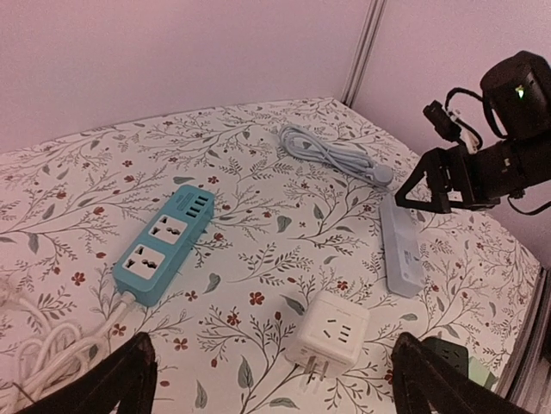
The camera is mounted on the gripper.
How wide does the hand have to open to take the adapter at column 146, row 269?
Answer: 2.2 in
ok so the white plug at column 328, row 344 and the adapter at column 146, row 269, which one is further away from the camera in this shot
Answer: the adapter
